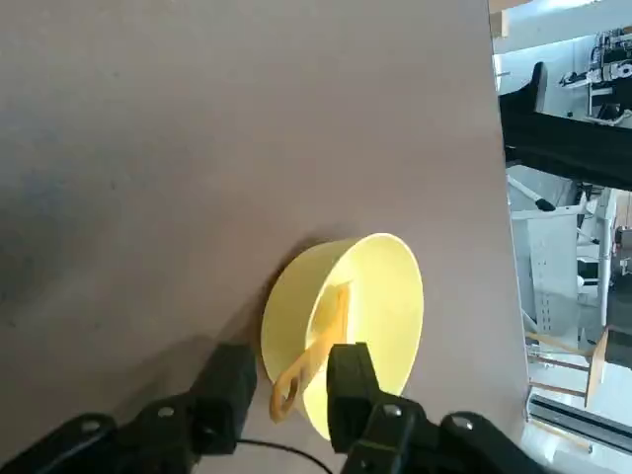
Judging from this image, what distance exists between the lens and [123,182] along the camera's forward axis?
15.2cm

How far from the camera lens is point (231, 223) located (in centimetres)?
19.2

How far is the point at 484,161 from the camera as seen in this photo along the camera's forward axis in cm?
44.9

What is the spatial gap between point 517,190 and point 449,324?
216.0 cm

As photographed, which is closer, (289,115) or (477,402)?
(289,115)

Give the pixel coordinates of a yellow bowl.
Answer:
(394, 296)

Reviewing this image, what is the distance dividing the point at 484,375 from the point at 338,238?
1.326 feet

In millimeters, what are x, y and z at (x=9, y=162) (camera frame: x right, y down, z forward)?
(-102, -26, 125)

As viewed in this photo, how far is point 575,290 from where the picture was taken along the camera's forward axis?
224.8 cm

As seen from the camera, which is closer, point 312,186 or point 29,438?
point 29,438

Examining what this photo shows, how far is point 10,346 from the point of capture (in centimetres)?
12.9

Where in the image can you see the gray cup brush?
(318, 340)

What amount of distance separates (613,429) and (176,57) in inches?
42.14

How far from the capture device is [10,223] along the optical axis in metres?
0.126

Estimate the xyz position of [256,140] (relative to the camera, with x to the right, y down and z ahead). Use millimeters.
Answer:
(-33, -52, 199)

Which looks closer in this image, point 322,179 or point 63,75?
point 63,75

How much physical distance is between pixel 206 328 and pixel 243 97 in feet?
0.381

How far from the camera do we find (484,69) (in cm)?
42.1

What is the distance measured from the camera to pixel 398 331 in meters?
0.263
